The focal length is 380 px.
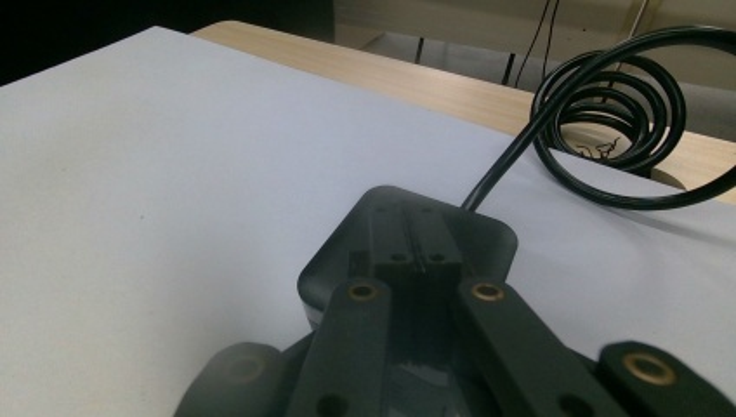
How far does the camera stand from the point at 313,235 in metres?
0.21

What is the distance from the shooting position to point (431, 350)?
82mm

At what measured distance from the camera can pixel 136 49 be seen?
1.380 ft

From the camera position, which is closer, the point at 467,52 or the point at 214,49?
the point at 214,49

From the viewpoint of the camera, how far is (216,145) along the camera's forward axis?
0.28 meters

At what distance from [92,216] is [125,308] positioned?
0.08 meters

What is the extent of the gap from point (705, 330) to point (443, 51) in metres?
1.58

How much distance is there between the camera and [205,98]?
329 millimetres

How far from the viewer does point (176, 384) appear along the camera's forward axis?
0.16 m

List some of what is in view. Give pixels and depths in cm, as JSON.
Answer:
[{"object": "block", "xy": [335, 261], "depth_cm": 11.5}, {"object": "coil", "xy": [606, 112], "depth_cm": 27.5}]

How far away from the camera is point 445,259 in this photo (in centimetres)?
8.3

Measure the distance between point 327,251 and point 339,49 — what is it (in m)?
0.37

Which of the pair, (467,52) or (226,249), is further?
(467,52)

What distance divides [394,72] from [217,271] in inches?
10.74

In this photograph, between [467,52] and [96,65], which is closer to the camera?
[96,65]

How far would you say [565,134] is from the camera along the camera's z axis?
292 mm

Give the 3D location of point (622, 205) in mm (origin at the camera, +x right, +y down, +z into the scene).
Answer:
(137, -1, 201)

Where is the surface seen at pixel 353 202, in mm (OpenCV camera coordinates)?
(-8, -3, 225)
